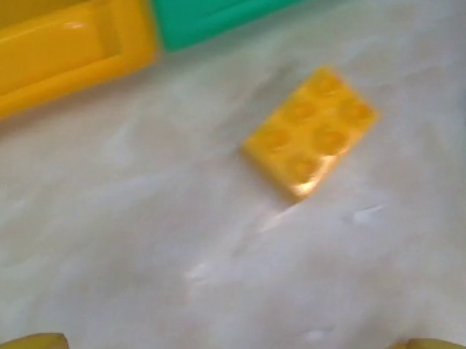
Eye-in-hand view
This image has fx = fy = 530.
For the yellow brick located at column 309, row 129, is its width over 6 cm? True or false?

false

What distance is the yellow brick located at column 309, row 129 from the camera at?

20.4 cm

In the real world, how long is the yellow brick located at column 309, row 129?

4.9 cm

